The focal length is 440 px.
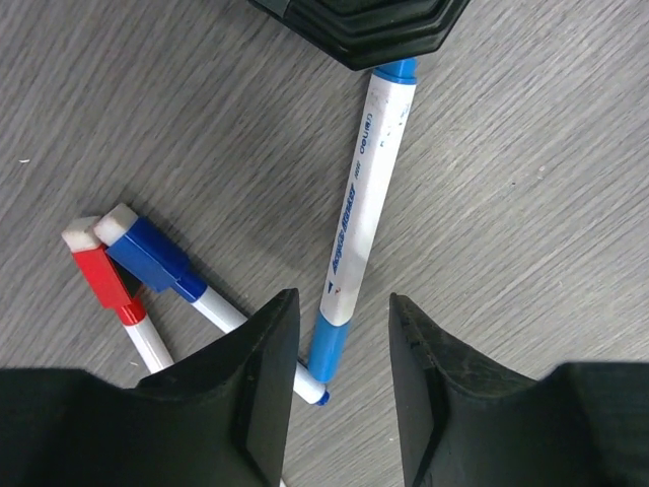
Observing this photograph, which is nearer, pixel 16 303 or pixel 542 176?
pixel 542 176

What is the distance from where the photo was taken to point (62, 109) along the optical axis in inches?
5.37

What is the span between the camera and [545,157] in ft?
0.45

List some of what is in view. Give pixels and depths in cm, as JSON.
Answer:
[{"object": "dark-blue-capped pen", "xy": [155, 261], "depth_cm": 14.7}, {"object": "red-capped pen", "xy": [105, 279], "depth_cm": 15.0}, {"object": "white pen", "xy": [363, 193], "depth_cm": 13.7}]

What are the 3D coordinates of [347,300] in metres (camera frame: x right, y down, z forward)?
(0.008, 0.020, 0.156)

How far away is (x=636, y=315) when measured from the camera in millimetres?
168

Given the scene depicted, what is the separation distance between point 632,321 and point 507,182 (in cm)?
8.6

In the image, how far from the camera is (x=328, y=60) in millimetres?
127

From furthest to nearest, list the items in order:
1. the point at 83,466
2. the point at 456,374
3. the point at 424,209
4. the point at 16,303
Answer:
the point at 16,303, the point at 424,209, the point at 456,374, the point at 83,466

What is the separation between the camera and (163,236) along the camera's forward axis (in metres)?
0.15

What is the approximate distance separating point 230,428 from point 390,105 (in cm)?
9.3

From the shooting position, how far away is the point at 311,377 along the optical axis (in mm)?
179

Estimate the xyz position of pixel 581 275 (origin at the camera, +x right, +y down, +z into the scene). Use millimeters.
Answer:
(97, 12, 159)

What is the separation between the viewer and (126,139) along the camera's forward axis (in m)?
0.14

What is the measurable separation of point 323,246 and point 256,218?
25 millimetres

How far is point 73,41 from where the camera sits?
0.13 meters

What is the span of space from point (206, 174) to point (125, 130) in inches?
1.07

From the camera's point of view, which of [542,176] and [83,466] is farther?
[542,176]
